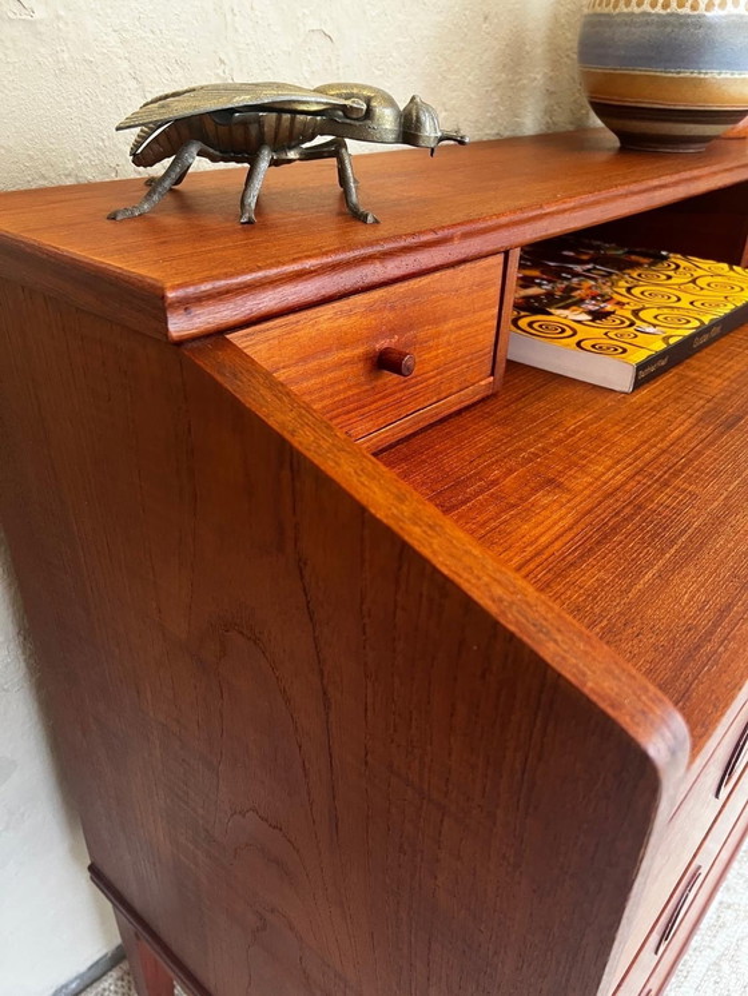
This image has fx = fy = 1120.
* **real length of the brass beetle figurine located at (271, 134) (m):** 0.20
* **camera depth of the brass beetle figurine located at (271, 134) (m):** 0.69
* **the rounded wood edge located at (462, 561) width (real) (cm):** 2
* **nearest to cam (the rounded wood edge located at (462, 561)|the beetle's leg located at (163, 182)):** rounded wood edge
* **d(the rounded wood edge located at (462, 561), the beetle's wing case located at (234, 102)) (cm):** 31
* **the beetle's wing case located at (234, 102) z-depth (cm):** 65
